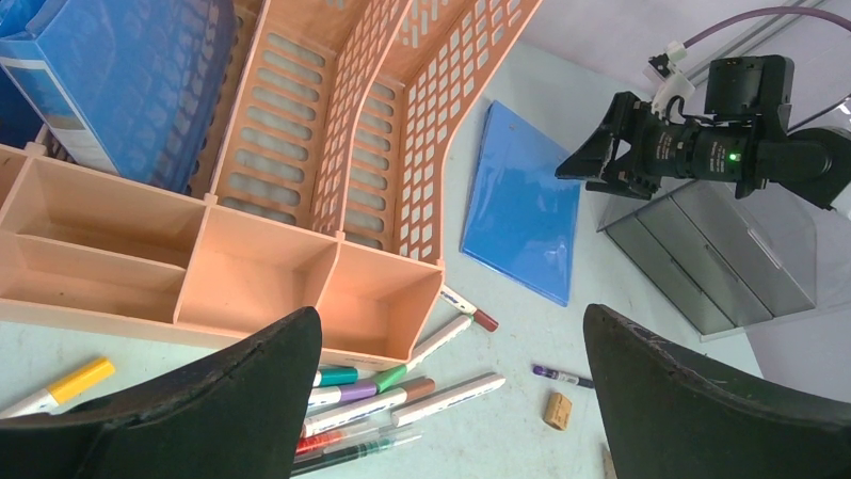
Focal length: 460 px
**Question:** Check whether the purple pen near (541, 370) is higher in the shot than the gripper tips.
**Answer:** No.

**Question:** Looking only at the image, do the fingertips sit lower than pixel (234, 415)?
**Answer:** No.

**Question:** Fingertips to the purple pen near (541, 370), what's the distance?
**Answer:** It's 35.9 centimetres.

